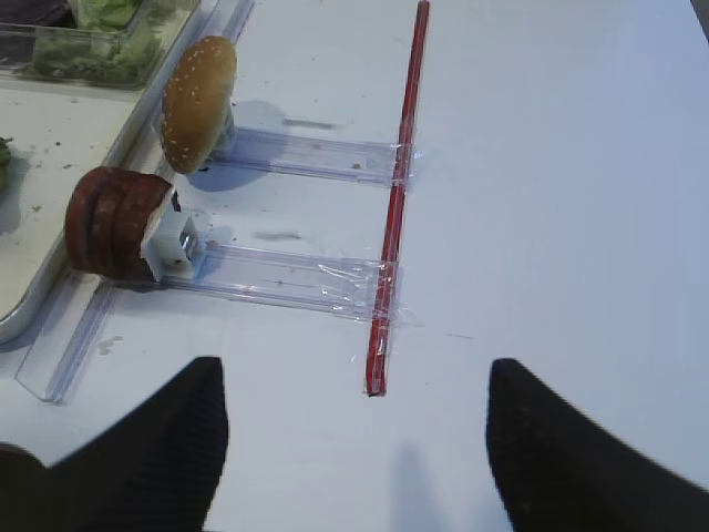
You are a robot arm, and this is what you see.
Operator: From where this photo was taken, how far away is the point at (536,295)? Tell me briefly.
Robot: Somewhere near 33.6 cm.
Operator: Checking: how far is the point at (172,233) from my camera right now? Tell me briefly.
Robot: 29.9 cm from the camera.
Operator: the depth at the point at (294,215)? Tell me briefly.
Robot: I'd estimate 36.8 cm.
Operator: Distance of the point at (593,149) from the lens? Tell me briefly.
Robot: It's about 41.4 cm away.
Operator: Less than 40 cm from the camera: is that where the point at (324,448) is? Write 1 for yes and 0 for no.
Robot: 1
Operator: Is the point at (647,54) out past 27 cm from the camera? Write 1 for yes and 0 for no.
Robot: 1
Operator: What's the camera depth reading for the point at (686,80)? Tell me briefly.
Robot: Its depth is about 46.8 cm.
